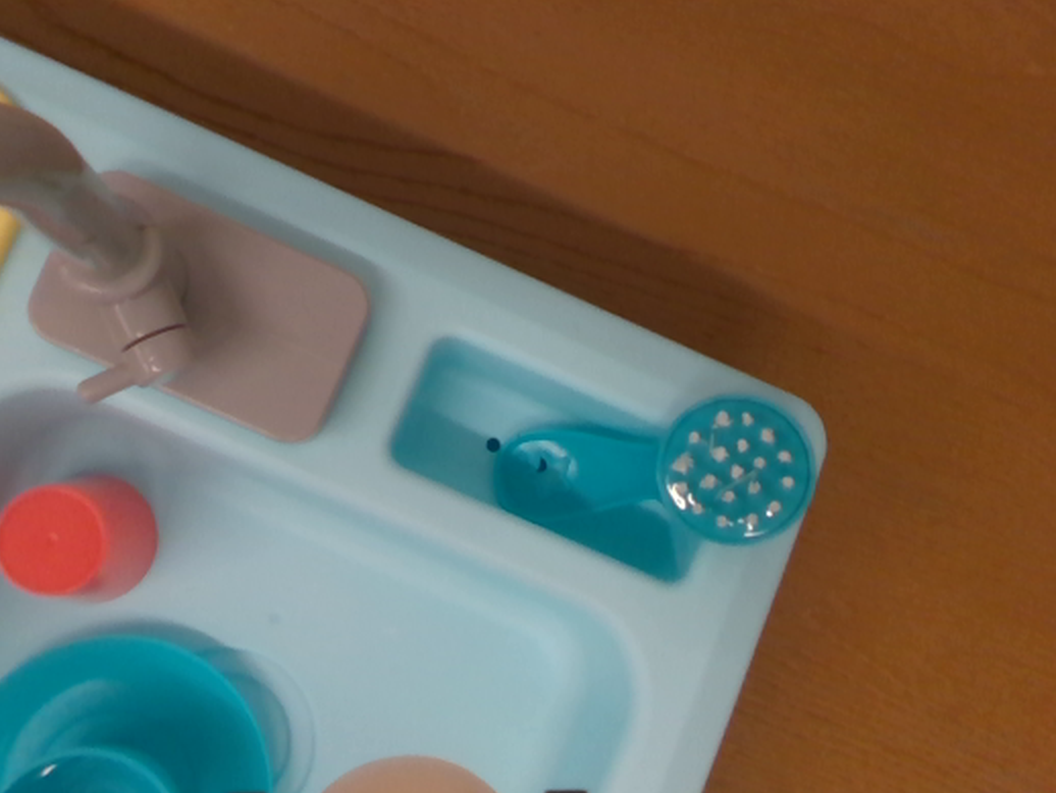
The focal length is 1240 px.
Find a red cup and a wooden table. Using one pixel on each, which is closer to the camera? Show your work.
Red cup: pixel (74, 537), depth: about 34.8 cm
Wooden table: pixel (669, 94), depth: about 46.1 cm
Depths: 34.8 < 46.1
Closer to the camera: red cup
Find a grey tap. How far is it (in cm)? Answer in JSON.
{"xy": [119, 288], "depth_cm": 29.0}
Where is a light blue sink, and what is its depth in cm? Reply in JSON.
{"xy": [425, 602], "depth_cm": 40.7}
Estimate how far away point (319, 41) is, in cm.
45.6
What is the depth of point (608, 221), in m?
0.458
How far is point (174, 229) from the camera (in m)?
0.333
